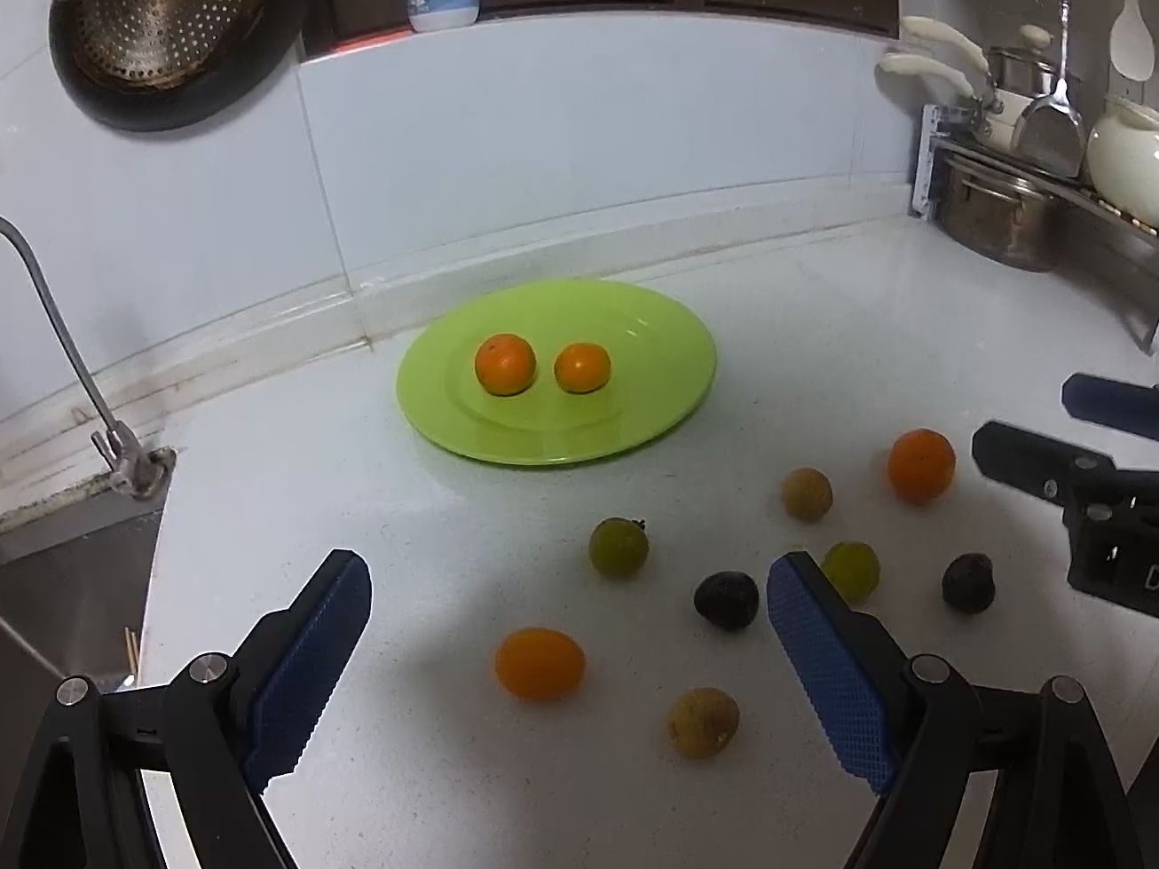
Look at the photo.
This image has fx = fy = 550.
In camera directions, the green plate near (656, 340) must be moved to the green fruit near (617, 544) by 4cm left, 11cm down and 15cm back.
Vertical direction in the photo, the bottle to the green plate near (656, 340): down.
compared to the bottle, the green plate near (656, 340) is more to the right in this shot.
